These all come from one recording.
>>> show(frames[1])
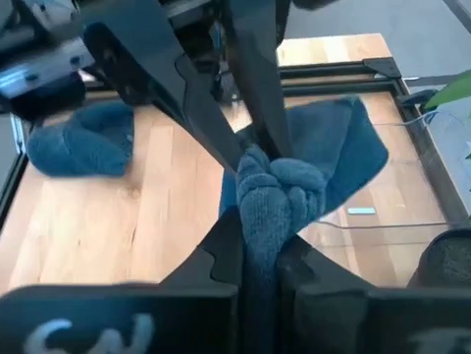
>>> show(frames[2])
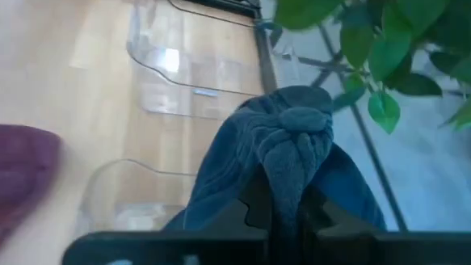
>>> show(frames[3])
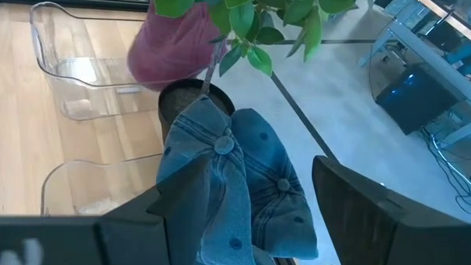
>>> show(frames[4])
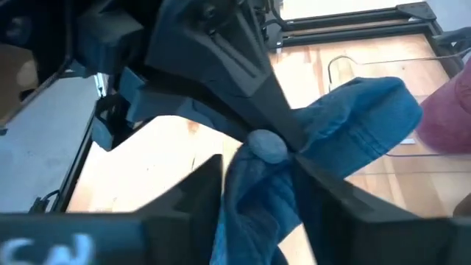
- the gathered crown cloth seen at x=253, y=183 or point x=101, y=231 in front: Point x=101, y=231
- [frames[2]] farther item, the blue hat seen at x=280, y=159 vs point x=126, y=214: Point x=126, y=214
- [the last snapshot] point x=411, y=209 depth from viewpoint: 34 cm
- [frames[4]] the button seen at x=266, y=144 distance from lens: 10 cm
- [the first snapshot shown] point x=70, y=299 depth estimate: 3 cm
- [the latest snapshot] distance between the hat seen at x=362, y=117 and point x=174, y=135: 41 cm
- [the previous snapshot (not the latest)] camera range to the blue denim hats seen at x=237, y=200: 19 cm
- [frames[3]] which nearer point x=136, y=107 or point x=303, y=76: Point x=136, y=107
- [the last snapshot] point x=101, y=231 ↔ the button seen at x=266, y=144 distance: 7 cm
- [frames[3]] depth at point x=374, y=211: 7 cm
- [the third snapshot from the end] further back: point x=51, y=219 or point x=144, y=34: Point x=144, y=34
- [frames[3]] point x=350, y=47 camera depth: 318 cm
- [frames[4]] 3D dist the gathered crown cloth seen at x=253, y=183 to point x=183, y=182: 4 cm
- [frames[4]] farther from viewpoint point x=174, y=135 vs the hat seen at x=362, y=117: Point x=174, y=135
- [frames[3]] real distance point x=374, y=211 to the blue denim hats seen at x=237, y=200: 13 cm
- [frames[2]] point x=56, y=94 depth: 38 cm
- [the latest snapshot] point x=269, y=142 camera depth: 10 cm
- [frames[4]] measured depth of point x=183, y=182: 8 cm
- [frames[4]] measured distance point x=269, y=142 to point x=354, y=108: 5 cm
